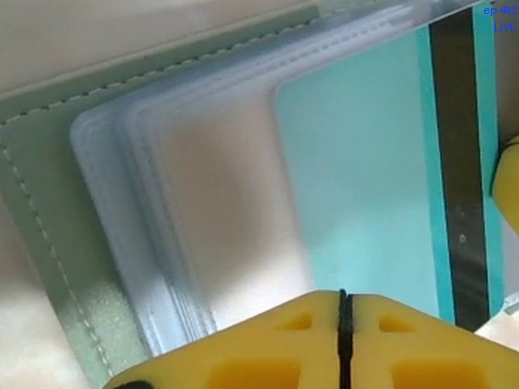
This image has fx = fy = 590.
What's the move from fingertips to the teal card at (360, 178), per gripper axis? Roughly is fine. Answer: 0 cm right, 0 cm up, 4 cm forward
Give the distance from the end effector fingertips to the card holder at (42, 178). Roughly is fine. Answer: around 5 cm
